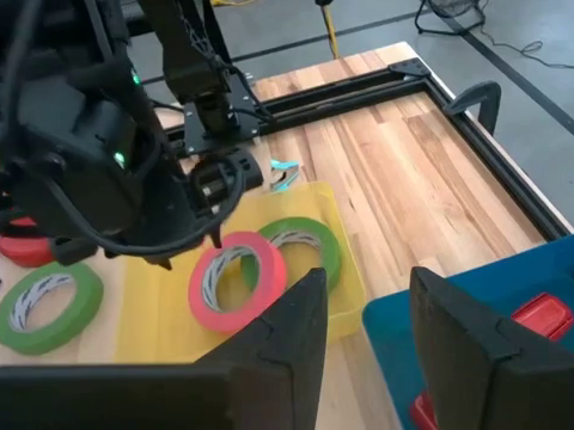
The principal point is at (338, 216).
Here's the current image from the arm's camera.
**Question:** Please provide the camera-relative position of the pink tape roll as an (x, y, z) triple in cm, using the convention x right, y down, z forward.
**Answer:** [-10.3, 3.0, 45.6]

